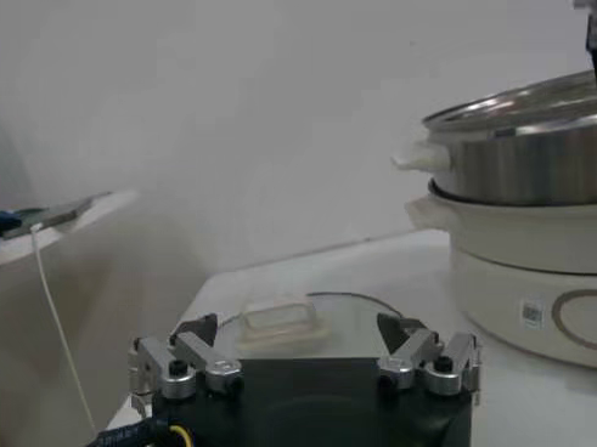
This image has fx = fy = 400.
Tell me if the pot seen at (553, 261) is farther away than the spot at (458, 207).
No.
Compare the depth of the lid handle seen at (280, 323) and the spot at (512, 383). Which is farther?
The lid handle seen at (280, 323).
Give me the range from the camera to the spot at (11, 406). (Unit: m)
0.969 metres.
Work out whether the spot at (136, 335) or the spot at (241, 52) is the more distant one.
The spot at (136, 335).
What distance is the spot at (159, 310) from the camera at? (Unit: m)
0.850 metres.
